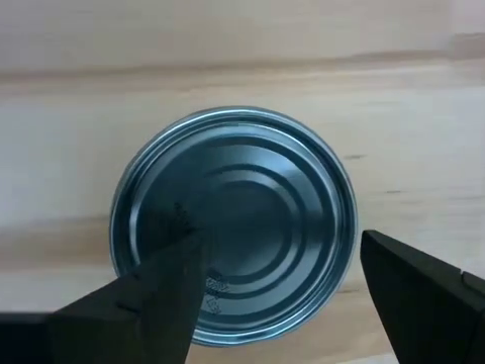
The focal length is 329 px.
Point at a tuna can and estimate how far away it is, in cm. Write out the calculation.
Pixel: (232, 221)
Edges: (148, 142), (326, 303)
Span in pixels = sqrt((326 - 148)^2 + (303 - 142)^2) = 240 px
Real span ≈ 9.4 cm
Distance = focal length * real span / span in pixels = 329 * 9.4 / 240 = 12.9 cm
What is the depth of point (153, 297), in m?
0.063
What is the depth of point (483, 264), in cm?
16.5
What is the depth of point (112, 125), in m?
0.122
